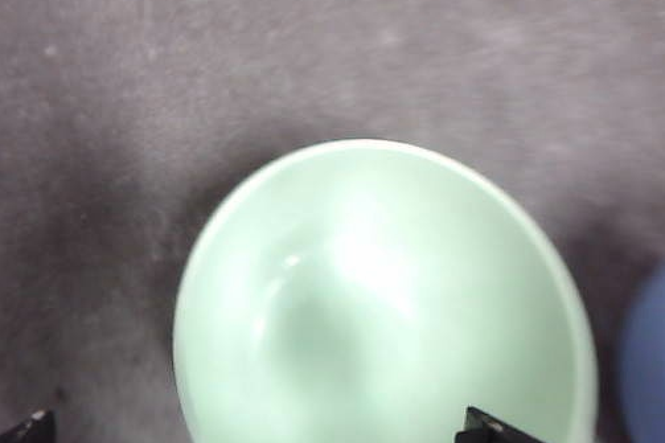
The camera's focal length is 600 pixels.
[request] To tow the blue bowl at (648, 335) closer to the centre of the photo, which side of it should the rope be tied to, right or left? Answer in JSON.
[reply] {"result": "left"}
[request] If the image were mistakenly rotated a full 360 degrees, which side of centre would the blue bowl at (648, 335) land on, left or right? Answer in JSON.
[reply] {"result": "right"}
